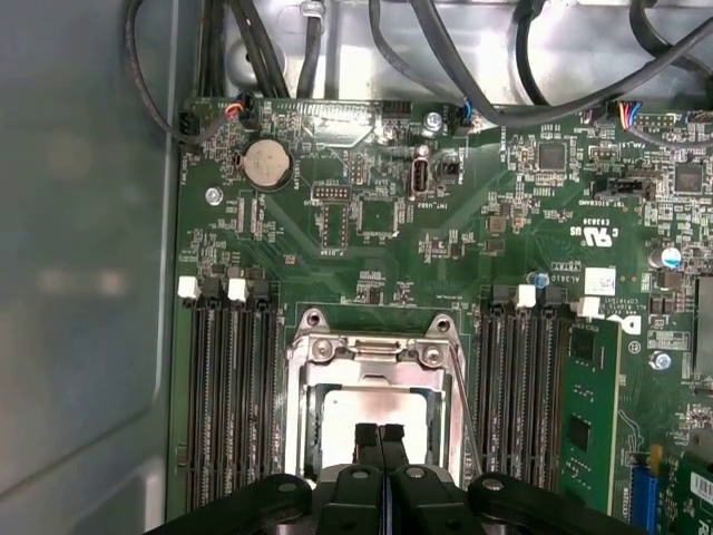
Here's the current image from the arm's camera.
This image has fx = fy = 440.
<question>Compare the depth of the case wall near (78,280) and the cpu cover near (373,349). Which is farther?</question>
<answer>The farther one is the cpu cover.</answer>
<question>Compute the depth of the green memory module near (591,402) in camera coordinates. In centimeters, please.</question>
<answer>16.5 centimeters.</answer>
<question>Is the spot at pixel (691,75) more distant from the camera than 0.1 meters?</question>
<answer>yep</answer>
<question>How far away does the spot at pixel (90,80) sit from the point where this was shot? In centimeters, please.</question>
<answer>Roughly 13.6 centimeters.</answer>
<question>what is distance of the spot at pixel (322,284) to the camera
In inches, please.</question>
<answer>About 7.6 inches from the camera.</answer>
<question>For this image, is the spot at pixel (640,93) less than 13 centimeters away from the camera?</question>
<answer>nope</answer>
